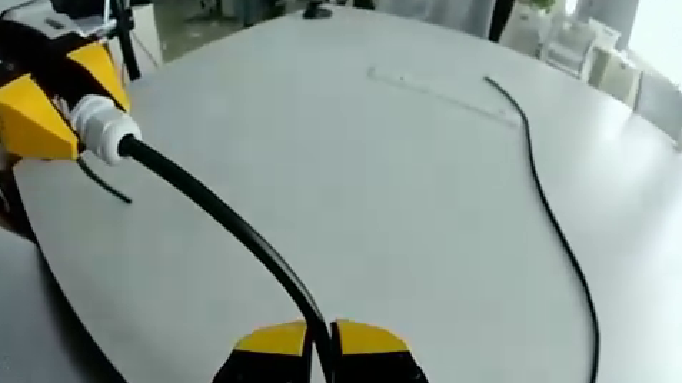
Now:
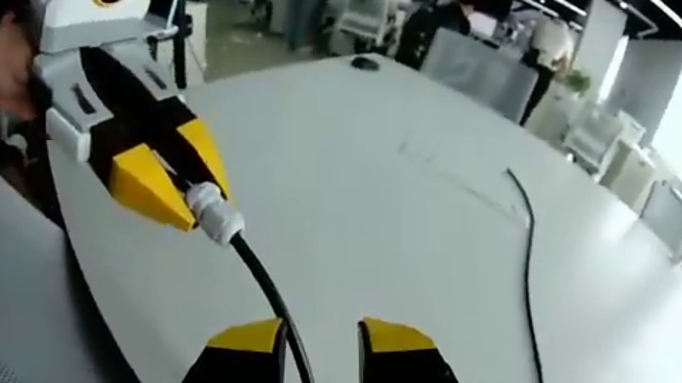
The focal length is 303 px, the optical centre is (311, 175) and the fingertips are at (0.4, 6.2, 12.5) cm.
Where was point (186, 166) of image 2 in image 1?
[74, 87]
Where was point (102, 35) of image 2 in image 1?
[0, 3]
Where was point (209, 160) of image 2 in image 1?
[104, 79]
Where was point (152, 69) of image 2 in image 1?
[53, 19]
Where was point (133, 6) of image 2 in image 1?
out of view
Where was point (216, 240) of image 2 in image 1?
[101, 157]
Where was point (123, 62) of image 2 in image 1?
[24, 21]
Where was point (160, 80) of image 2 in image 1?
[59, 24]
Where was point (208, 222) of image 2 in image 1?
[90, 136]
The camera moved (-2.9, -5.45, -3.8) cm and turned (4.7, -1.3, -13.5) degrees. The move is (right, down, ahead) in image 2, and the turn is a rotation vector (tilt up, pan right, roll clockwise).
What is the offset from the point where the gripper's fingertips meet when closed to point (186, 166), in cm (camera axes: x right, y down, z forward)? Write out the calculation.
In image 1: (74, 87)
Lens distortion: too large to triangulate
Depth ~ 14.6 cm
Right of the camera ~ -6.4 cm
Down from the camera ~ -0.5 cm
Offset = (right, down, depth) - fingertips = (-6.4, -0.5, 14.6) - (0.4, 6.2, 12.5) = (-6.8, -6.7, 2.1) cm
Between the fingers? no
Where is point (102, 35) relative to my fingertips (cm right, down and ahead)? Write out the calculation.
In image 1: (0, 3)
Lens distortion: too large to triangulate
Depth ~ 13.6 cm
Right of the camera ~ -12.6 cm
Down from the camera ~ -8.5 cm
Offset = (right, down, depth) - fingertips = (-12.6, -8.5, 13.6) - (0.4, 6.2, 12.5) = (-13.0, -14.7, 1.1) cm
Between the fingers? no
